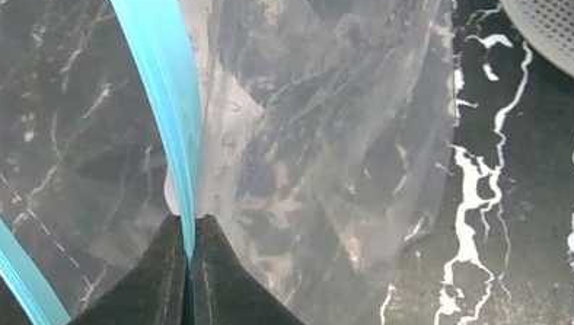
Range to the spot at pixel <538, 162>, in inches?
14.1 inches
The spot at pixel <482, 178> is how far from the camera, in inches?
14.1 inches
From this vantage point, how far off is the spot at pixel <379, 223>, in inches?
13.8 inches
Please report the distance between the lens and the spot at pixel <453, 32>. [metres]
0.383 metres
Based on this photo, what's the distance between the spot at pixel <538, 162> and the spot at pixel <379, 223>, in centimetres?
9.1 centimetres
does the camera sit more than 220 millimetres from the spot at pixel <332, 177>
yes
